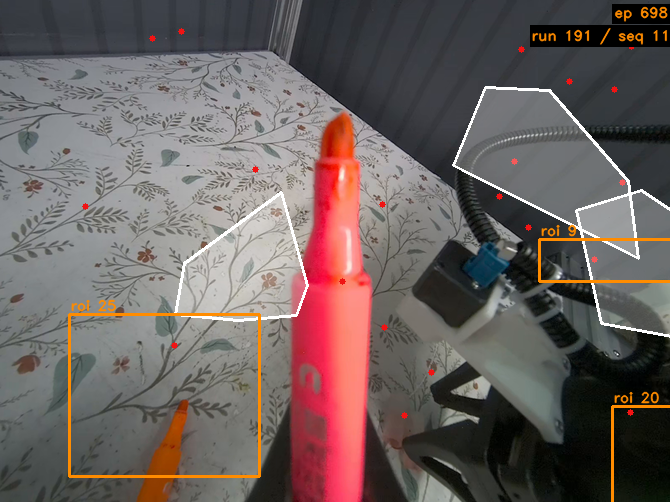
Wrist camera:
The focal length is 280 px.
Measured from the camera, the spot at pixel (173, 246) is 25.1 cm away.
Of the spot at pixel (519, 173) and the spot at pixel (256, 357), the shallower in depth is the spot at pixel (256, 357).
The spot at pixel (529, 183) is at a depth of 52.9 cm.
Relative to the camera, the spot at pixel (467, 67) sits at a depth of 50.1 cm.
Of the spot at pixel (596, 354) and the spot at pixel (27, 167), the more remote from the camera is the spot at pixel (27, 167).
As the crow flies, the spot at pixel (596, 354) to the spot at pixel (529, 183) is 48.2 cm.
